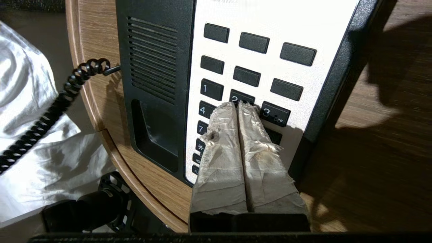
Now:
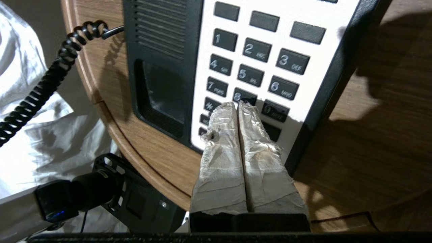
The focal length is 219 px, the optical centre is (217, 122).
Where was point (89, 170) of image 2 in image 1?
[95, 188]
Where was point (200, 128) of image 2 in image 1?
[193, 164]
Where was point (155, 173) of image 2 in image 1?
[155, 201]
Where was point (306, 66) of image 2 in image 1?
[288, 118]
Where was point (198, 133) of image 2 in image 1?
[192, 170]
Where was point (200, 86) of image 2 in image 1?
[191, 128]
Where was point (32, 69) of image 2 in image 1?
[43, 93]
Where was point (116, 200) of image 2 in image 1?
[121, 219]
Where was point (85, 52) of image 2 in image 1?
[89, 83]
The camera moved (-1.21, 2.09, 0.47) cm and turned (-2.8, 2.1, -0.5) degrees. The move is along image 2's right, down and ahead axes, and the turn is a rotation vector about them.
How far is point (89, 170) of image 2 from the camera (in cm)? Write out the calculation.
In image 1: (95, 188)
Lens distortion: small
Corrected for the turn = (95, 188) rotated by (2.8, -2.1, 0.5) degrees = (85, 177)
Shift in y = 177 - 170 = 7 px, too small to triangulate
Estimated depth ≈ 65.7 cm
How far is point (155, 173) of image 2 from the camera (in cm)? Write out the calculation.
In image 1: (155, 201)
Lens distortion: small
Corrected for the turn = (155, 201) rotated by (2.8, -2.1, 0.5) degrees = (147, 189)
Shift in y = 189 - 173 = 16 px
Pixels from centre = 189 - 122 = 67 px
Depth = (focal length * move down - pixels from centre * move ahead) / shift = (219 * 2.09 - 67 * 0.47) / 16 = (457.71 - 31.49) / 16 = 426.22 / 16 = 26.6 cm
